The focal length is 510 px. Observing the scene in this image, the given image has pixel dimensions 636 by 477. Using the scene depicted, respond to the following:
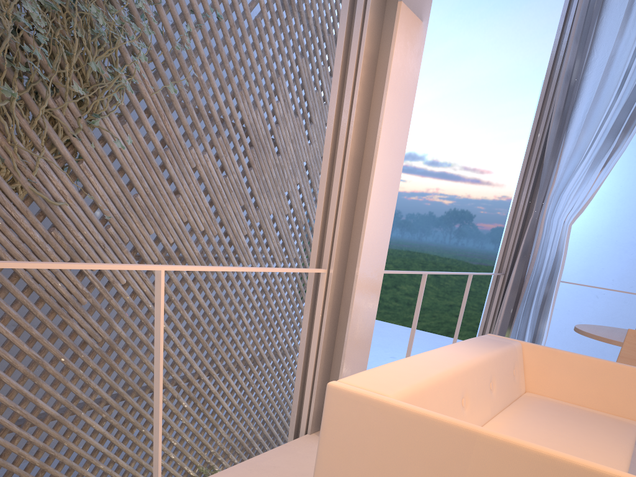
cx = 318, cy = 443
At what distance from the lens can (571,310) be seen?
27.0 ft

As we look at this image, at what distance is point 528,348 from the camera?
1587 mm

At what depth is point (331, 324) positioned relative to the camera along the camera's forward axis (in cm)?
147

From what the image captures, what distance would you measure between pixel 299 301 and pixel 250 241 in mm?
897

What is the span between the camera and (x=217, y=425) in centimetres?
378

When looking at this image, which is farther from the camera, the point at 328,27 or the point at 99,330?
the point at 328,27

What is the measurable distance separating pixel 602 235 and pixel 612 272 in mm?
582

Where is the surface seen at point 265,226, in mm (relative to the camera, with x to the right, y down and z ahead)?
(-367, -1520, 3569)

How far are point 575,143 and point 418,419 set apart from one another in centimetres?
257

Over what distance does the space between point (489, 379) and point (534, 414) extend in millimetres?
174

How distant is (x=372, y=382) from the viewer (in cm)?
92

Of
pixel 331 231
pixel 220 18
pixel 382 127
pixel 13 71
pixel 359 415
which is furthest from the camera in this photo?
pixel 220 18

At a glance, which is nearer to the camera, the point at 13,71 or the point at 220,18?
the point at 13,71

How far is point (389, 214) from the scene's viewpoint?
1.38 metres

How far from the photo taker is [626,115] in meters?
2.40

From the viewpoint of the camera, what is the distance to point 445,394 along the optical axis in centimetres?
105

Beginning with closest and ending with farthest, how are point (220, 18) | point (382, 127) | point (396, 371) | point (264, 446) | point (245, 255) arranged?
point (396, 371) < point (382, 127) < point (220, 18) < point (245, 255) < point (264, 446)

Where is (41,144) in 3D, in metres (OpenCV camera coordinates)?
(-1.10, -1.19, 2.03)

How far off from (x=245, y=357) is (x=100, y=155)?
1.72 meters

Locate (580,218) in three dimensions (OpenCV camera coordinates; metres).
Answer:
(4.03, -3.47, 7.85)

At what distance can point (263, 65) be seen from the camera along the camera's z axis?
3.08 meters

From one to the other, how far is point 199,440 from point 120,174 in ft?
5.86

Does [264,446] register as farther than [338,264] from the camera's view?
Yes
